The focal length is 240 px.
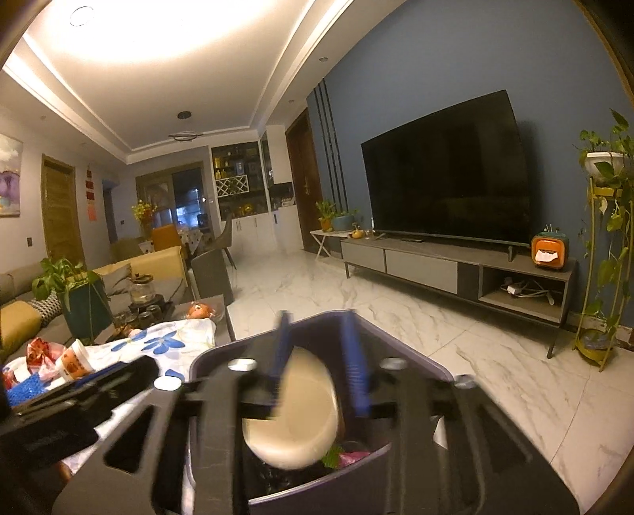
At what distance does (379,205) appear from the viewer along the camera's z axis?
209.5 centimetres

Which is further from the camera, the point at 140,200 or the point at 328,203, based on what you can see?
the point at 140,200

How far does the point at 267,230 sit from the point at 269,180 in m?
1.049

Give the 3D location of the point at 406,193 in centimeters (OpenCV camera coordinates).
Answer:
(69.2, -51.1, 175.1)

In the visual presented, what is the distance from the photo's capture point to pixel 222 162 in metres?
4.541

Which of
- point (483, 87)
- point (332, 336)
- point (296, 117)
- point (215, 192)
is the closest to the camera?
point (332, 336)

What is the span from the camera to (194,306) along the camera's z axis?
82.8 centimetres

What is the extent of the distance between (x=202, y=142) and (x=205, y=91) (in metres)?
1.859

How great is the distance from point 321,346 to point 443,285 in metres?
1.198

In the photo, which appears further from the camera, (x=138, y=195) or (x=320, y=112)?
(x=138, y=195)

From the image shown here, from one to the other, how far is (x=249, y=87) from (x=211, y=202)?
8.247ft

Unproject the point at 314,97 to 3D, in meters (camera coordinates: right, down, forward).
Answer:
(-0.031, -2.297, 2.919)

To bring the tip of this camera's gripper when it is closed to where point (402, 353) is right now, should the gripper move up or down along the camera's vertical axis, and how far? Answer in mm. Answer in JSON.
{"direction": "down", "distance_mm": 60}

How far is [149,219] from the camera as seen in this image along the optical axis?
10.608 ft

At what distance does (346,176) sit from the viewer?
9.024 feet

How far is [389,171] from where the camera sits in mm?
1848

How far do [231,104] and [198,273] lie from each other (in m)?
2.928

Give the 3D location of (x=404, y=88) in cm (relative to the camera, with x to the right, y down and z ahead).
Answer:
(70.9, -137.9, 152.7)

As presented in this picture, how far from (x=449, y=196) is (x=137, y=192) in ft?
17.504

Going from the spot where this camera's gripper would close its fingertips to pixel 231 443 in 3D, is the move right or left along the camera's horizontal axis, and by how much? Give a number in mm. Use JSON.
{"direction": "left", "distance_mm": 22}

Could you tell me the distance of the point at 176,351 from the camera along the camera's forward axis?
36.7 cm

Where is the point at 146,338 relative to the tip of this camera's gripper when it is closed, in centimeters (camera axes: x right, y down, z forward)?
(-36.7, 13.2, 28.7)

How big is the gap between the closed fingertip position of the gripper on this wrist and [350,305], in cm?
173.6

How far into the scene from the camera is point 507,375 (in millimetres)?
698

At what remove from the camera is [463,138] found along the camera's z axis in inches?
44.45

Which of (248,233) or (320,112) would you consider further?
(248,233)

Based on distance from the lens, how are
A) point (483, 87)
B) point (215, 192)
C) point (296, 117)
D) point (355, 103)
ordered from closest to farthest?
point (483, 87) < point (355, 103) < point (296, 117) < point (215, 192)
